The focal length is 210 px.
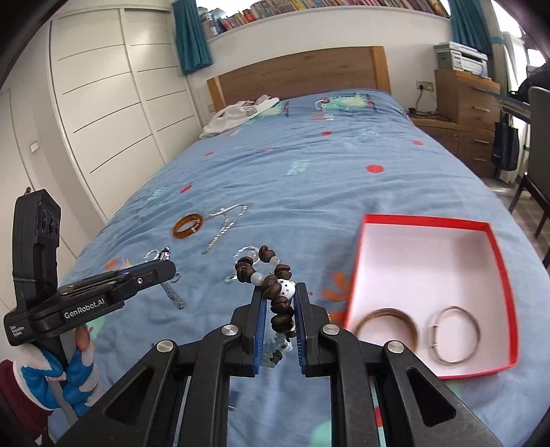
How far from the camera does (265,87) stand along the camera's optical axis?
4.858 ft

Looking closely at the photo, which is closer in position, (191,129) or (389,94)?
(389,94)

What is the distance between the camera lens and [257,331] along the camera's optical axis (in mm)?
80

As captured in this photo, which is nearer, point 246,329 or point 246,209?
point 246,329

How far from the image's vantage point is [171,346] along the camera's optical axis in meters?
0.063

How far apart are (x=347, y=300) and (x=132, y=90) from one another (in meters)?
1.823

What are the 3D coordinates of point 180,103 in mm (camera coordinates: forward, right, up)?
(1573, -939, 1244)

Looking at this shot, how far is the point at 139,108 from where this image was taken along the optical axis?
1123 mm

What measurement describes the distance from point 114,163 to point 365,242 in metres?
1.493

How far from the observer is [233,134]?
3.729 feet

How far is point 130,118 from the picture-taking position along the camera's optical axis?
1.070m

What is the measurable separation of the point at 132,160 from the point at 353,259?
1554 millimetres

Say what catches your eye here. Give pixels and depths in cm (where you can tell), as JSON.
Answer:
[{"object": "thin metal bangle", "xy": [455, 335]}, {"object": "wooden headboard", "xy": [299, 74], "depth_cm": 134.9}, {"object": "red box", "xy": [426, 220], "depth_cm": 24.2}, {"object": "brown bangle", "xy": [387, 325]}]

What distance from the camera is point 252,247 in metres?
0.336

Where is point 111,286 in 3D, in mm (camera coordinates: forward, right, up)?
(104, -110, -34)

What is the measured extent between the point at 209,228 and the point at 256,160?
0.331 m

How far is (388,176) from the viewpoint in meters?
0.415

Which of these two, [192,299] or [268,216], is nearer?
[192,299]
